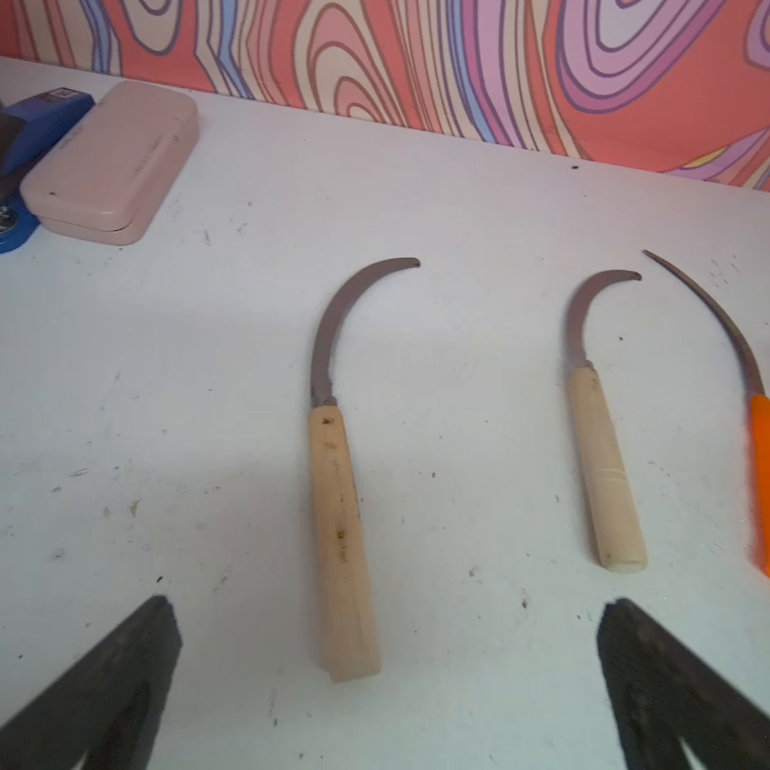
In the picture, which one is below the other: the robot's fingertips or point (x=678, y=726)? point (x=678, y=726)
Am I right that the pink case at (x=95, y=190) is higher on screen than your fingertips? yes
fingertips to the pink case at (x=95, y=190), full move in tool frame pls left by 19.5 cm, then up by 6.2 cm, then forward by 25.3 cm
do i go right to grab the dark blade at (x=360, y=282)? no
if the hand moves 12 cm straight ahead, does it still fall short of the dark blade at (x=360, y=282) yes
